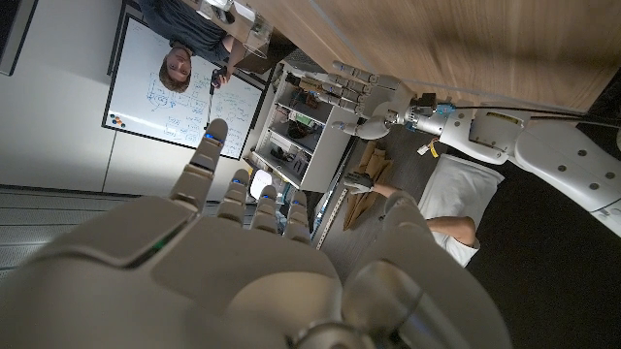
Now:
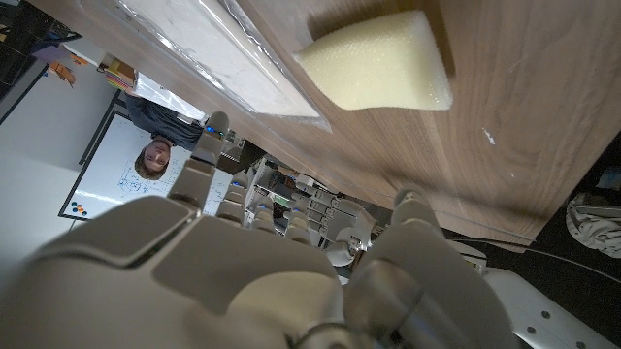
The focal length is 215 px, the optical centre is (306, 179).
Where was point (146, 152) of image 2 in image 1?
[167, 61]
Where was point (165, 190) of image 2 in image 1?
[190, 105]
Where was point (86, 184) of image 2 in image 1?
[118, 98]
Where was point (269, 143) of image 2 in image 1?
[300, 26]
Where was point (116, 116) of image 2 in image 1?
[131, 21]
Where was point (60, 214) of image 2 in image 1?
[103, 125]
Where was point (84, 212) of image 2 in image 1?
[123, 124]
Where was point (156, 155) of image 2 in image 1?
[178, 64]
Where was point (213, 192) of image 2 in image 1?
[236, 109]
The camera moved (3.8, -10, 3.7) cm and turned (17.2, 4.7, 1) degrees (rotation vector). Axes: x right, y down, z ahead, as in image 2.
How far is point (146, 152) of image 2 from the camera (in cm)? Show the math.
Same point in image 1: (167, 61)
Lens distortion: small, but non-square pixels can throw off triangulation
Estimated depth: about 151.0 cm
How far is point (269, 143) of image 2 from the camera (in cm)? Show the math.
Same point in image 1: (300, 26)
Lens distortion: small, but non-square pixels can throw off triangulation
Estimated depth: about 64.8 cm
